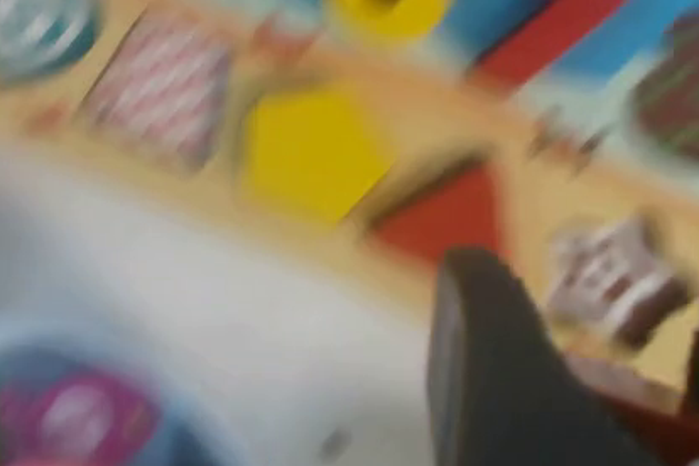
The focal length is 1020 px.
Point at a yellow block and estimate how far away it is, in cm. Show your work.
Position in the image: (316, 156)
Opposite edges: (257, 103), (360, 200)
Apparent size = √((360 - 257)² + (200 - 103)²) = 141 px
Real size ≈ 3.6 cm
Distance = focal length · real size / apparent size = 1020 · 3.6 / 141 = 26.0 cm
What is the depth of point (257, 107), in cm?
26.1
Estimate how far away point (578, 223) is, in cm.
25.5
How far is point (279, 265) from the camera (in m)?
0.26
